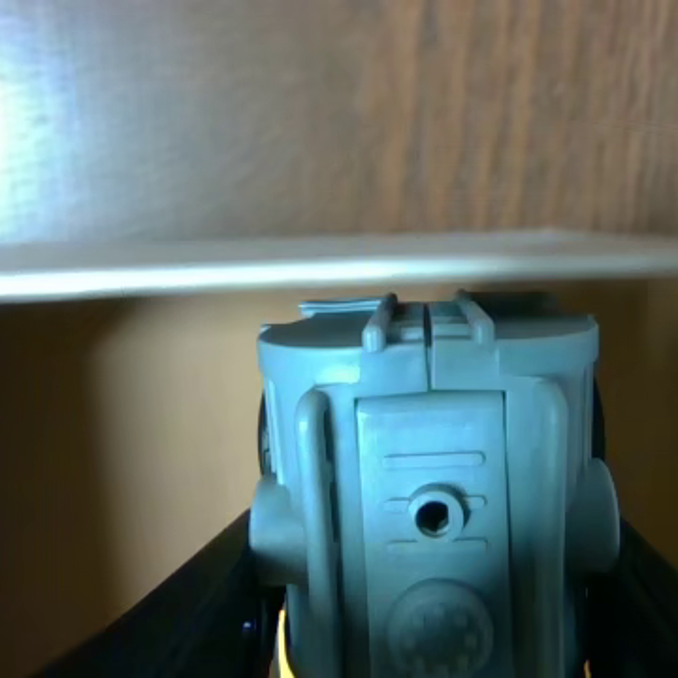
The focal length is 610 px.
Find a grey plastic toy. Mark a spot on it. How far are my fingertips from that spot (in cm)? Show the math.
Where the fingertips would meet: pixel (430, 561), depth: about 9.5 cm
Grey plastic toy: pixel (434, 524), depth: about 7.2 cm
Ahead = object depth - fingertip depth = 7.2 - 9.5 = -2.3 cm
Right of the fingertips: about 0.1 cm
Down from the fingertips: about -1.3 cm
Straight-line distance = sqrt(ahead^2 + right^2 + down^2) = sqrt((-2.3)^2 + 0.1^2 + (-1.3)^2) = 2.6 cm
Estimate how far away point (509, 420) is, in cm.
7.1
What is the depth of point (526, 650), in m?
0.072
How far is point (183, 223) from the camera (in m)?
0.169
